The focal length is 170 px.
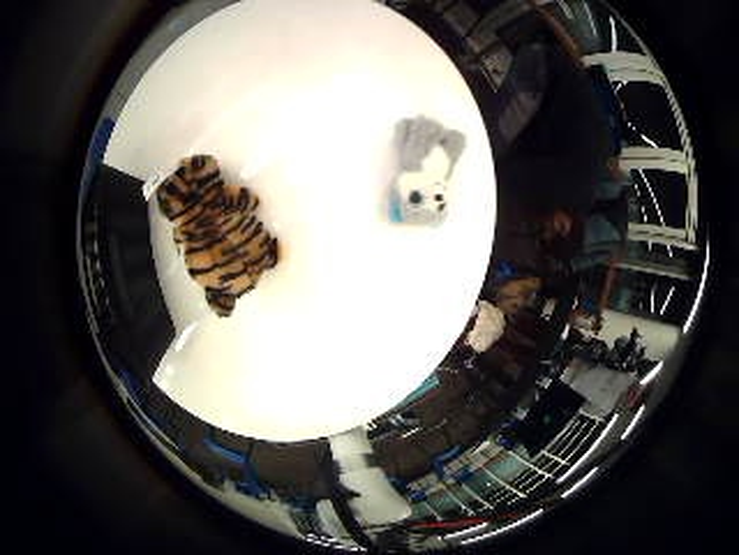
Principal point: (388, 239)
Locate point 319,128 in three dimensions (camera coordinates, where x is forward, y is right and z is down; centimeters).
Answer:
(19.1, -9.2, -13.9)

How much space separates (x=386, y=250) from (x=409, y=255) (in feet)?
0.124

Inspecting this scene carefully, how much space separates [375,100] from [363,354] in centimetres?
39.2

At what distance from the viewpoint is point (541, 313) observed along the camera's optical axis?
113.2 centimetres

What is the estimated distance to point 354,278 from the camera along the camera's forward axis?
22.7cm

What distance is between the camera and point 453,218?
0.280 metres

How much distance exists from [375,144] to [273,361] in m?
0.353

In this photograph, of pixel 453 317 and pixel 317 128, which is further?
pixel 453 317

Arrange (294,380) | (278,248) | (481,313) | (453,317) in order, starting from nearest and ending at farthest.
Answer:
(278,248) → (294,380) → (453,317) → (481,313)

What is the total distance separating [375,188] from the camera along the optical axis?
0.227 meters

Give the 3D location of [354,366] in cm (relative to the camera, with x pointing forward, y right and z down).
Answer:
(23.7, -6.0, 21.5)

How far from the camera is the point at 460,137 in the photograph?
0.187m

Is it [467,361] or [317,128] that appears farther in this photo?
[467,361]

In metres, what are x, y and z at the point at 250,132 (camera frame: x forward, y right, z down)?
(0.157, -0.179, -0.130)

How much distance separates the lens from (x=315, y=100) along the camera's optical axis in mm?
182

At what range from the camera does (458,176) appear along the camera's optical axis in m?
0.276

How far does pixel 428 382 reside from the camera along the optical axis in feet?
1.273

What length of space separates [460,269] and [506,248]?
63.32 inches

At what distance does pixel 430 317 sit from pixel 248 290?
0.899 feet

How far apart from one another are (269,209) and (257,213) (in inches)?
0.63

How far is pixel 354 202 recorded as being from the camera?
0.218 meters

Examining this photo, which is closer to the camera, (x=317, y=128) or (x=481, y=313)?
(x=317, y=128)

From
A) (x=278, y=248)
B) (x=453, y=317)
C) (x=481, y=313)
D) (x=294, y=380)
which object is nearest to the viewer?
(x=278, y=248)
